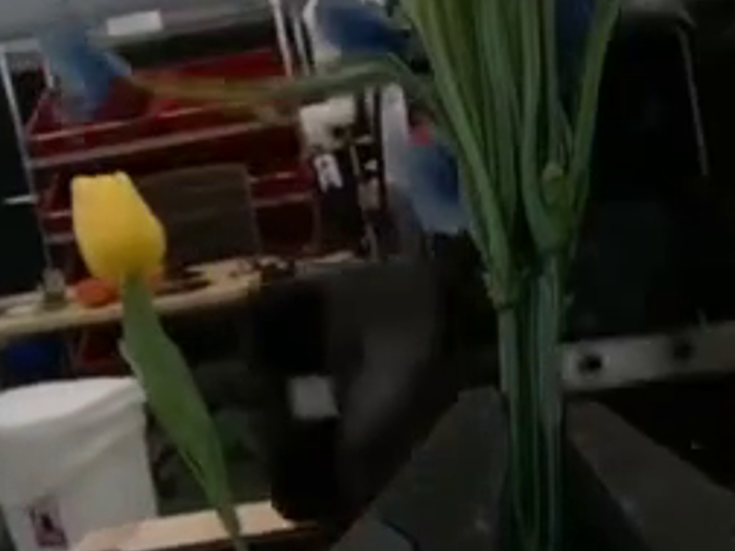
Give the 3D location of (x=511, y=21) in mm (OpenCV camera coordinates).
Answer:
(16, -29, 105)

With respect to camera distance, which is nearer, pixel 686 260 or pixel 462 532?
pixel 462 532

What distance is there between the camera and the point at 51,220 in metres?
3.775

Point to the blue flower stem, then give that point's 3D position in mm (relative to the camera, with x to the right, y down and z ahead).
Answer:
(532, 336), at (19, 7, 105)

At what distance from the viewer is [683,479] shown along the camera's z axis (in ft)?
0.262

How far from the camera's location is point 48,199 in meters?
3.770

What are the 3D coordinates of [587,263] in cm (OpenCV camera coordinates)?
(5.2, -0.3, 22.0)

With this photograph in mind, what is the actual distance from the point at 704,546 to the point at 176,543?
0.779 m

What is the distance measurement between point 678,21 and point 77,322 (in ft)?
9.177

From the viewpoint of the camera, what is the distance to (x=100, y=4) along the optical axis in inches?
191.13

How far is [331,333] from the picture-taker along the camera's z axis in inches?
8.66

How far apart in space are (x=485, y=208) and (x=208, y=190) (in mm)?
3400

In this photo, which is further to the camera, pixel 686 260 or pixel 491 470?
pixel 686 260

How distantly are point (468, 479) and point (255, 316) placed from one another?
15.9 centimetres

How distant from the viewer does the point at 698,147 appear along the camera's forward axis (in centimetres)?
21.3

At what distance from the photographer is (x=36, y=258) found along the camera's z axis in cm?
398.0

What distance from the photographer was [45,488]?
2360 millimetres
